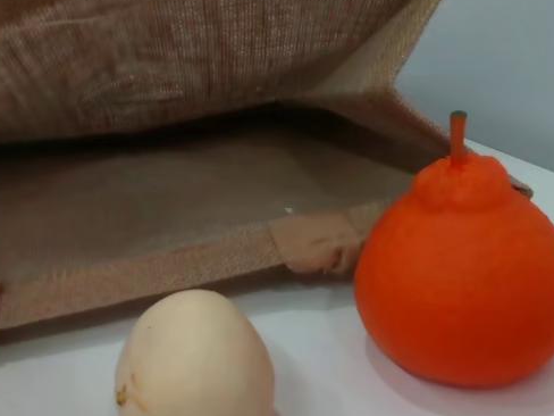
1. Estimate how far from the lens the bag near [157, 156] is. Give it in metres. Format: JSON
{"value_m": 0.44}
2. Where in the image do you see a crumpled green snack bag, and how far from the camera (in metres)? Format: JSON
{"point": null, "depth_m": null}
